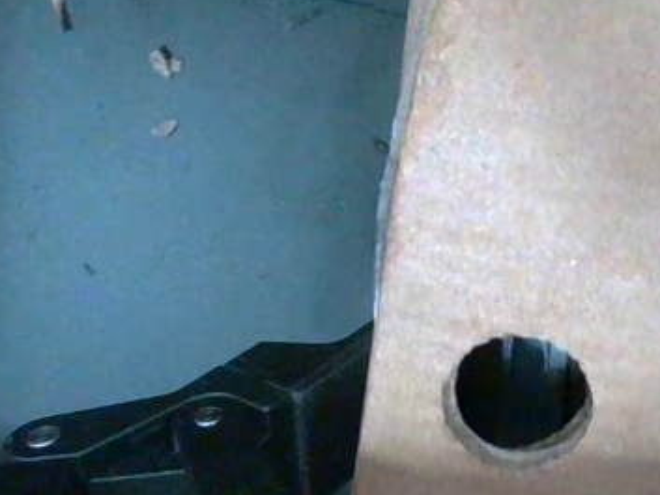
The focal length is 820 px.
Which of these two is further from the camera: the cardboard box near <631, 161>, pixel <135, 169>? Pixel <135, 169>.
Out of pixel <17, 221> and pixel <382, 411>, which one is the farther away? Pixel <17, 221>.
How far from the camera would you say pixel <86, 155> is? 25.8 cm.
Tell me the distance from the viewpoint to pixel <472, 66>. 10.7 cm.
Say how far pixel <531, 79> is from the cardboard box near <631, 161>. 1.7 cm.
